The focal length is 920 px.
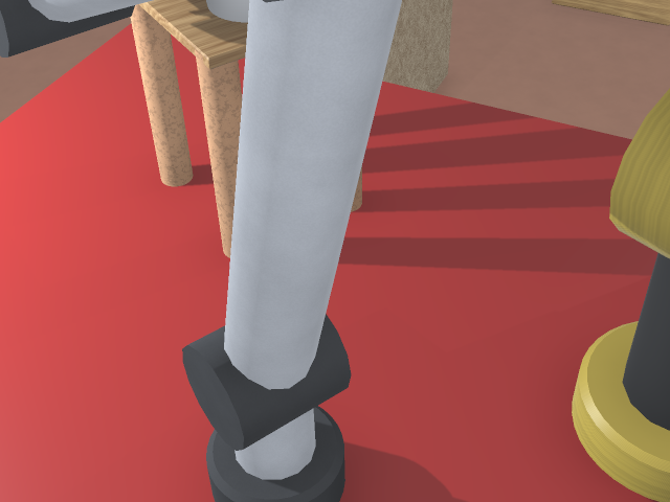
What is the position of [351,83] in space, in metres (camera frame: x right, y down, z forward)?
(0.005, -0.049, 0.269)

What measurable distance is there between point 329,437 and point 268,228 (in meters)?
0.207

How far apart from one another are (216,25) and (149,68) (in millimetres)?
99

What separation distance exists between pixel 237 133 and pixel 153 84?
0.360 ft

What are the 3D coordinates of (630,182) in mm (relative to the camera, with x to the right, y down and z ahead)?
(136, -32, 422)

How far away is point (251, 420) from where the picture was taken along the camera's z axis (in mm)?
422

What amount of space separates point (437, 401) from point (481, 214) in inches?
7.20

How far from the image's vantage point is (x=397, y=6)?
260mm

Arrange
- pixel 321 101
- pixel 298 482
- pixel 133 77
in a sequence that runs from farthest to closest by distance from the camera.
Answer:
pixel 133 77, pixel 298 482, pixel 321 101

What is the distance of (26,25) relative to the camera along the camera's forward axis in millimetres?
402

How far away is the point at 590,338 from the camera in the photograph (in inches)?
23.46

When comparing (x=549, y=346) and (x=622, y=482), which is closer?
(x=622, y=482)

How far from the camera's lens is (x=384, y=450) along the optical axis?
0.535 m

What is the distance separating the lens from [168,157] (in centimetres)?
70.6

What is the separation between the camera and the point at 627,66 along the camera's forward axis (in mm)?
2366

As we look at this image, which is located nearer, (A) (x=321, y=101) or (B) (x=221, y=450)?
(A) (x=321, y=101)

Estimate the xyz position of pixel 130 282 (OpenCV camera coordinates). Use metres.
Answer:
(-0.144, 0.022, 0.645)

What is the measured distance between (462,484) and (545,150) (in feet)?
1.093

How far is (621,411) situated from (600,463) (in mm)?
33

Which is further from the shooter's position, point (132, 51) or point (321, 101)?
point (132, 51)

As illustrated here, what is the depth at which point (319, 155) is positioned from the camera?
0.959 ft

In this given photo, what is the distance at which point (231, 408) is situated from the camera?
41.9cm

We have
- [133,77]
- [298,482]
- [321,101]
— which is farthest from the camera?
[133,77]
